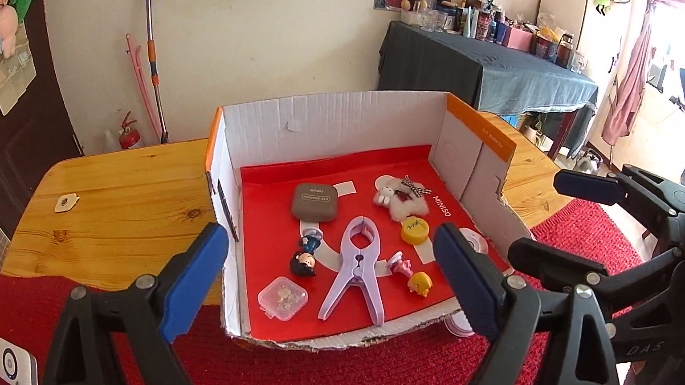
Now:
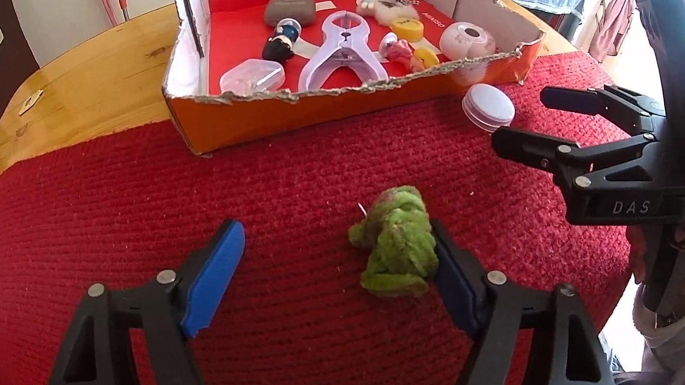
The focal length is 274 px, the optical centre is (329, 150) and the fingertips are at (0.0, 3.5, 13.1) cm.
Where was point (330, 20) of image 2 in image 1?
[348, 234]
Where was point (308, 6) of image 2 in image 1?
[331, 204]
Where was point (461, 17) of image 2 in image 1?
[467, 205]
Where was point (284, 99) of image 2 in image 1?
[309, 351]
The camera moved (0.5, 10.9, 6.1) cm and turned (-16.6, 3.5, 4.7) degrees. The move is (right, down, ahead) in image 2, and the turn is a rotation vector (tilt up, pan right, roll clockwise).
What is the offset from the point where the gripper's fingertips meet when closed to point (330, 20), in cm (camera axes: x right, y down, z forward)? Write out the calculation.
Match in image 1: (348, 234)
Lens distortion: too large to triangulate
Depth by eye ≈ 20.4 cm
Right of the camera ≈ 0.0 cm
Down from the camera ≈ -10.5 cm
Offset = (right, down, depth) − fingertips = (0.0, -10.5, 20.4) − (0.0, 3.5, 13.1) = (0.0, -14.0, 7.3) cm
Between the fingers? no
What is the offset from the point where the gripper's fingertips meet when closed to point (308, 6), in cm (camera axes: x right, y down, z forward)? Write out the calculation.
Match in image 1: (331, 204)
Lens distortion: too large to triangulate
Depth by eye ≈ 23.0 cm
Right of the camera ≈ -2.0 cm
Down from the camera ≈ -13.4 cm
Offset = (right, down, depth) − fingertips = (-2.0, -13.4, 23.0) − (0.0, 3.5, 13.1) = (-2.0, -16.9, 9.9) cm
Between the fingers? no
